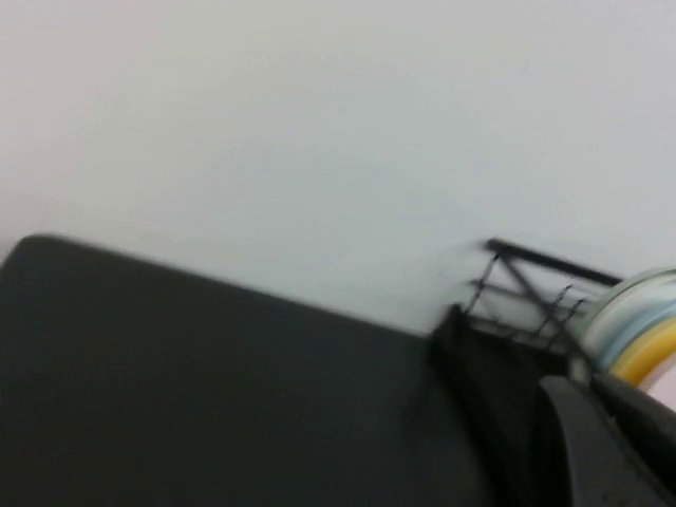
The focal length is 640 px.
So how far away from us is pixel 498,198 in this picture?
a. 198.1 cm
b. 139.4 cm
c. 98.0 cm
d. 68.9 cm
Answer: d.
Which is the more distant of pixel 621,305 and pixel 624,180?
a. pixel 621,305
b. pixel 624,180
Answer: b.
Work out how far pixel 674,110 is from the camera's viewpoint.
a. 66.9 cm
b. 33.0 cm
c. 16.3 cm
d. 135.8 cm
Answer: a.
Could you estimate how far pixel 229,95 is from the camera?
a. 38.3 cm
b. 60.5 cm
Answer: b.
How far from the camera would you say pixel 141,217 is?
a. 32.6 cm
b. 129.7 cm
c. 258.7 cm
d. 65.1 cm
Answer: d.
Can you tell how far pixel 270,36 is from the camera?
a. 38.4 cm
b. 58.5 cm
Answer: b.
What distance separates pixel 270,36 from pixel 624,180?
a. 63.4 cm
b. 40.8 cm
c. 26.2 cm
d. 16.8 cm
Answer: b.
